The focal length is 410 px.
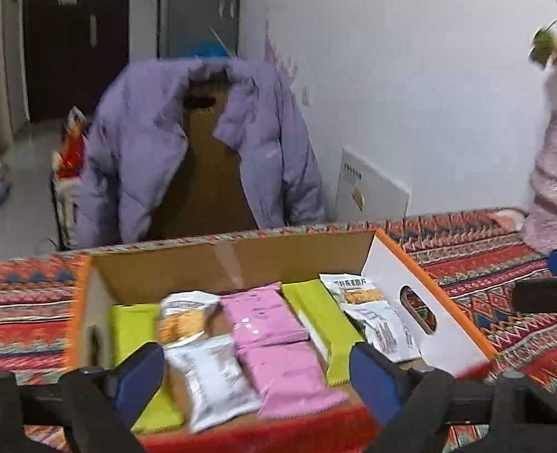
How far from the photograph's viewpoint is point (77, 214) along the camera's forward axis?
3.923 ft

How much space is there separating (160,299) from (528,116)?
819 millimetres

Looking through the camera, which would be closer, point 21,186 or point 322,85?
point 322,85

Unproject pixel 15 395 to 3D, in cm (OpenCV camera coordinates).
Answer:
(-6.0, 3.8, 7.5)

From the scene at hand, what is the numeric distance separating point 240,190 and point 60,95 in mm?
3817

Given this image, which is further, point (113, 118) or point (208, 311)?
point (113, 118)

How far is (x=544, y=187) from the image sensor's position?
0.574 m

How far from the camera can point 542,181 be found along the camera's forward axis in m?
0.576

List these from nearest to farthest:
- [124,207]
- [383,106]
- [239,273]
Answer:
[239,273] < [124,207] < [383,106]

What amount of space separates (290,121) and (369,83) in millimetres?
396

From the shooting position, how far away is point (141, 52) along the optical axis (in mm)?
4025

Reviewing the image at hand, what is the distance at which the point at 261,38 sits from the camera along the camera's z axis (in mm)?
2291

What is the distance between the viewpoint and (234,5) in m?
2.584

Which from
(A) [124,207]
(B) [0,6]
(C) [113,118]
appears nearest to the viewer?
(C) [113,118]

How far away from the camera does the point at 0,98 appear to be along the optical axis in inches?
121.54

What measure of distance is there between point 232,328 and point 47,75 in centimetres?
450.4

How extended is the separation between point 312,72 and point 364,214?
0.713 metres

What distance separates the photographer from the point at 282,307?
41.1 cm

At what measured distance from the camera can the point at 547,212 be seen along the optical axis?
0.584m

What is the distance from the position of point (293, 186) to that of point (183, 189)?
31.4 centimetres

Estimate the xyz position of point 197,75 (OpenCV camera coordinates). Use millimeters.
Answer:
(-209, -397, 1020)

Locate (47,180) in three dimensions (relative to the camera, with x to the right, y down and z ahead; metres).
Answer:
(-1.624, -0.340, 2.576)

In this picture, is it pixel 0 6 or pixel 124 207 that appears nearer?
pixel 124 207
